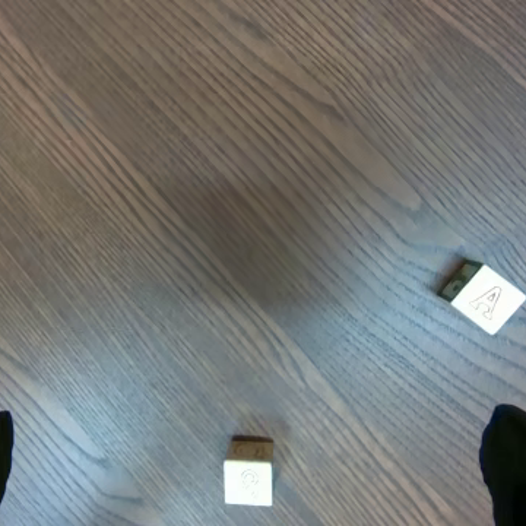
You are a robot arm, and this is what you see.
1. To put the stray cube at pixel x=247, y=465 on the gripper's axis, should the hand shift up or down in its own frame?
Down
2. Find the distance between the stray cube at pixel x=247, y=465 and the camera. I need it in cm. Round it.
30 centimetres
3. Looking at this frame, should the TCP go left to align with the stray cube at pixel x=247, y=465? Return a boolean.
False
